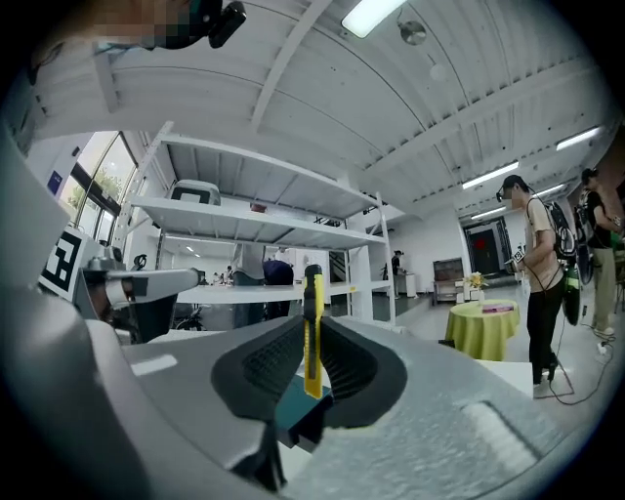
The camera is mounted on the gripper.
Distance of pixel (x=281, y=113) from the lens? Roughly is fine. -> The camera is 130 cm from pixel (x=281, y=113).
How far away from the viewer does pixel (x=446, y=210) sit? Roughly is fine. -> 316 cm from the camera.
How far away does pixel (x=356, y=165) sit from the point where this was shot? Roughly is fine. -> Looks like 217 cm.
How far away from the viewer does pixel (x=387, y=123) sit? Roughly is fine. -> I'd say 139 cm.
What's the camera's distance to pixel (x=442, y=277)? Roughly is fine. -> Roughly 310 cm.
